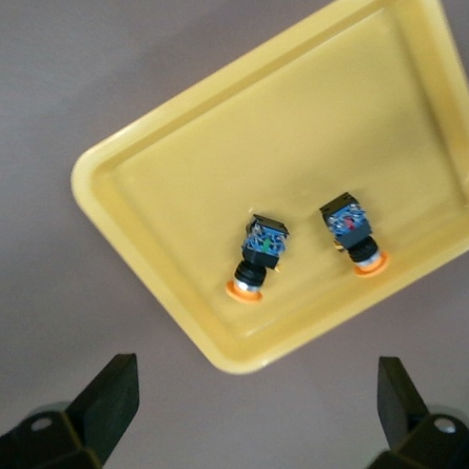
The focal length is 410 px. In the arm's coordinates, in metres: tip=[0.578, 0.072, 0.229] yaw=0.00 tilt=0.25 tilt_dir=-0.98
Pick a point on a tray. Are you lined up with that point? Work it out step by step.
Tray: pixel (393, 100)
Going straight down, the gripper lands at: (240, 204)
Error right in the image ≈ 0.142 m
Error up in the image ≈ 0.092 m
Image right, in the arm's axes = (cos(yaw), sin(yaw)) = (cos(0.00), sin(0.00)) = (1.000, 0.000)
Image up, in the arm's axes = (-sin(yaw), cos(yaw)) = (0.000, 1.000)
Move = error right × image right + error up × image up = 0.142 × (1.000, 0.000) + 0.092 × (0.000, 1.000) = (0.142, 0.092) m
Goal = tip + move = (0.578, 0.072) + (0.142, 0.092) = (0.720, 0.164) m
Distance to move = √(0.142² + 0.092²) = 0.169 m
Lined up (within 0.02 m)? 0.169 ≥ 0.02, so no
